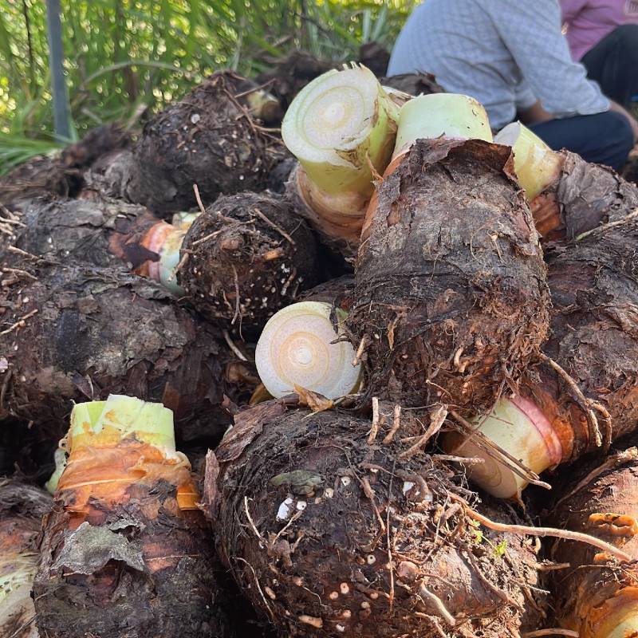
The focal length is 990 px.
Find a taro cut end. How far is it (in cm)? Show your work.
Location: (340, 128)
Endpoints: (323, 187), (360, 66)
Apparent size = √((360 − 323)² + (187 − 66)²) = 127 px
Real size ≈ 8.0 cm
Depth = focal length × real size ÷ apparent size = 990 × 8.0 ÷ 127 = 62.4 cm
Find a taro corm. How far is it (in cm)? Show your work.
Location: (447, 265)
Endpoints: (445, 402), (450, 96)
Apparent size = √((450 − 445)² + (402 − 96)²) = 306 px
Real size ≈ 16.9 cm
Depth = focal length × real size ÷ apparent size = 990 × 16.9 ÷ 306 = 54.7 cm
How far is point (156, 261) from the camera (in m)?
0.745
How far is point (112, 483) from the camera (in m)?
0.565
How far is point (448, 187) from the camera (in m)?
0.565
